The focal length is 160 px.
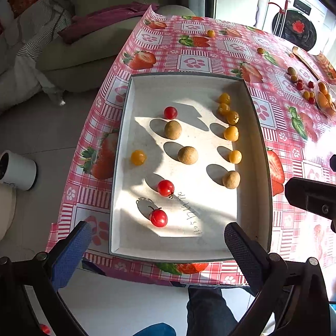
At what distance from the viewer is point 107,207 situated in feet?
0.712

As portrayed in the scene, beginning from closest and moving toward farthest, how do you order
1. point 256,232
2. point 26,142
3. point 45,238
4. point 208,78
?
point 256,232 → point 208,78 → point 45,238 → point 26,142

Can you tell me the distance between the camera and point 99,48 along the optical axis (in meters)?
0.622

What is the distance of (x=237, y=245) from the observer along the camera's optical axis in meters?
0.086

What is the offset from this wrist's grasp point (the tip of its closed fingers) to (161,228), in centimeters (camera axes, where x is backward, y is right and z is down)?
(-7.4, 0.1, 3.9)

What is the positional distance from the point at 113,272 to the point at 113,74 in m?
0.340

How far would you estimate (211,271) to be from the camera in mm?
182

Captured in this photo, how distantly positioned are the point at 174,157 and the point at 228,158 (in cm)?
8.0

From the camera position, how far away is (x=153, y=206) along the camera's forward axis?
0.212 meters

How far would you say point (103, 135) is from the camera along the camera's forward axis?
0.239 meters

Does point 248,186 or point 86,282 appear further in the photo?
point 86,282

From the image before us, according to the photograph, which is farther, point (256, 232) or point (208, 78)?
point (208, 78)

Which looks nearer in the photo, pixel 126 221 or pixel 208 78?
pixel 126 221

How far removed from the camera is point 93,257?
0.632ft

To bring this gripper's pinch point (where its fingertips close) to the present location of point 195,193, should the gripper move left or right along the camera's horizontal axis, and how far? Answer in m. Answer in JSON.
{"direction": "right", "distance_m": 0.047}

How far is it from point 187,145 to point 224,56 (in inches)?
11.26

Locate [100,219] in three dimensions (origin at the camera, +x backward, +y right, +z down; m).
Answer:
(-0.211, -0.098, 0.075)

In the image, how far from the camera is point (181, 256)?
0.178 metres

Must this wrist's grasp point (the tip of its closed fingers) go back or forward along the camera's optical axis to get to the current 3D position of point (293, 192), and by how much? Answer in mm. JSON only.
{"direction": "back", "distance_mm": 48}

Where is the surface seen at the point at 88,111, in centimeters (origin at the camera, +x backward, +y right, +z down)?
(-97.9, -55.6, -40.7)

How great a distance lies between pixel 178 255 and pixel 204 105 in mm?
238

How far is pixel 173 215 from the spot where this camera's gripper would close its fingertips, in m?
0.083

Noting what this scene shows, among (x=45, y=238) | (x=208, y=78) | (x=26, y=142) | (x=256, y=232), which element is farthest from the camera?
(x=26, y=142)

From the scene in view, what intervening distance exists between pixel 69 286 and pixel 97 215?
3.030ft

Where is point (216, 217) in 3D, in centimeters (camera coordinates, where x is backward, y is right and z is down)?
(-20.3, 6.8, 6.6)

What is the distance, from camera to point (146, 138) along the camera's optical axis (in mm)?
244

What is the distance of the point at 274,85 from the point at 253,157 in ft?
0.732
